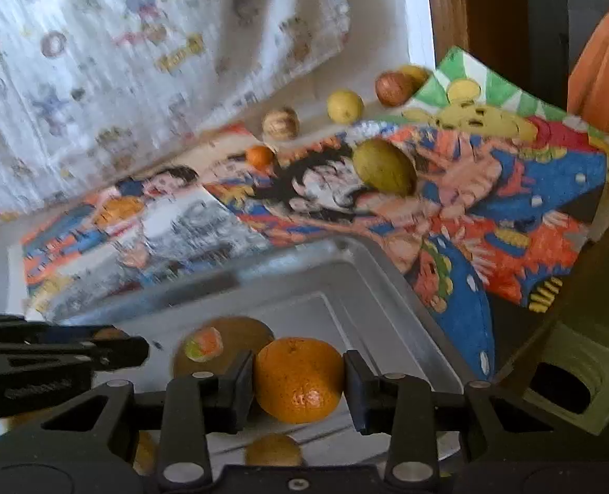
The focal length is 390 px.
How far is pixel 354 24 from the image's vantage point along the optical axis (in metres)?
0.60

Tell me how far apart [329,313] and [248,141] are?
1.260 ft

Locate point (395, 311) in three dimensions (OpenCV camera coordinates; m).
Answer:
(0.061, 0.043, 0.256)

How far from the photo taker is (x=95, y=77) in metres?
0.42

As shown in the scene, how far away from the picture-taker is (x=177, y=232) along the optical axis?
0.40 m

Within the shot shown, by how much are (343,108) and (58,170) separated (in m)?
0.42

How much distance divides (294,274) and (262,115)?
37.5cm

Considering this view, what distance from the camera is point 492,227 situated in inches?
12.76

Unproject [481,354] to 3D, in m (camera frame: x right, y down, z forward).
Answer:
(0.111, 0.066, 0.220)

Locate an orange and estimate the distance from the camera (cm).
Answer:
[299, 379], 12.0 cm

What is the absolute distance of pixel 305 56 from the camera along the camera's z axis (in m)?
0.56

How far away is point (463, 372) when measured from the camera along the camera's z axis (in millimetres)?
198

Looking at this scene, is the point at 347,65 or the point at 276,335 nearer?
the point at 276,335

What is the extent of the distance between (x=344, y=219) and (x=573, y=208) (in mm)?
219

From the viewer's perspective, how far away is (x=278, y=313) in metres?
0.28

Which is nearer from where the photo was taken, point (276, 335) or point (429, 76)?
point (276, 335)

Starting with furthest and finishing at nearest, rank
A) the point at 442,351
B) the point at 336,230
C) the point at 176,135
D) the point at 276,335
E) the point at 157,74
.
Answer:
the point at 176,135 → the point at 157,74 → the point at 336,230 → the point at 276,335 → the point at 442,351

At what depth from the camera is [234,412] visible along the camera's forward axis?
3.62 inches
